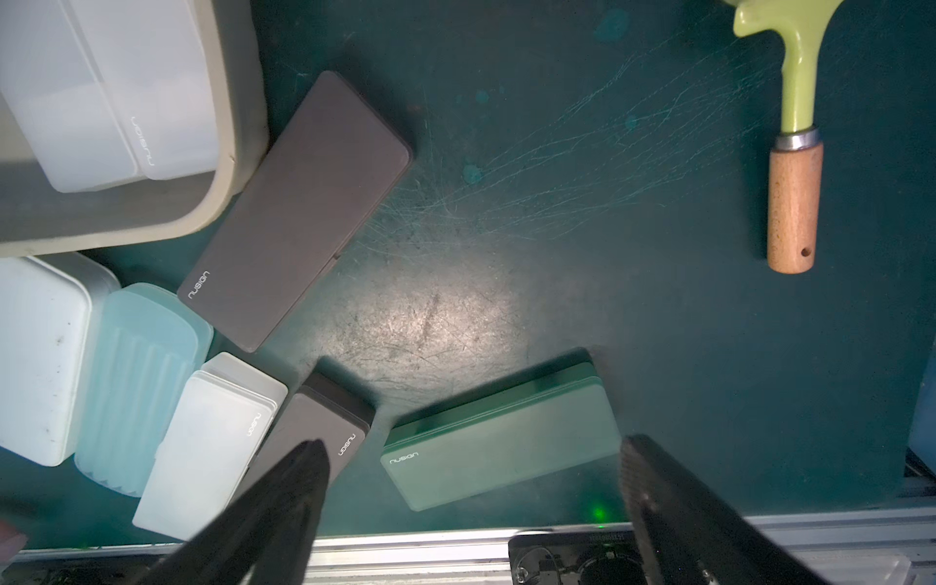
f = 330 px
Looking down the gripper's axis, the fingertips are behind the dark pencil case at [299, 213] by 15.0 cm.
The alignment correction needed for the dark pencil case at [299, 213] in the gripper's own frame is 11.3 cm left and 2.8 cm up.
